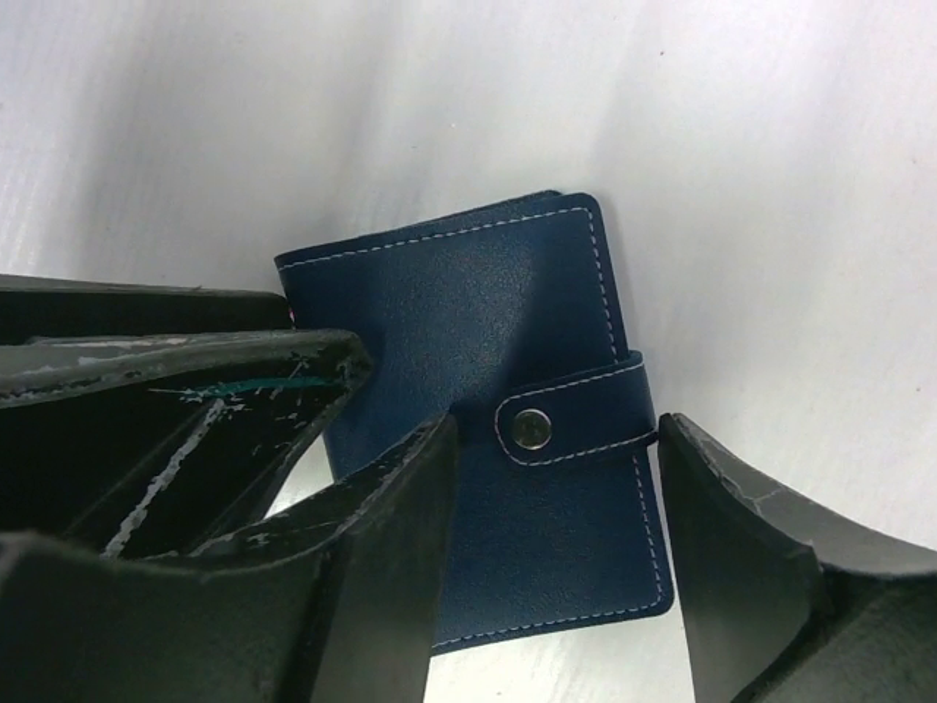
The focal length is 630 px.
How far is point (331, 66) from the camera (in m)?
0.155
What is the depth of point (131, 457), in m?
0.103
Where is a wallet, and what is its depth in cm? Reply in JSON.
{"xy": [473, 293], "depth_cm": 15.2}
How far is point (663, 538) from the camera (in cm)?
16.2
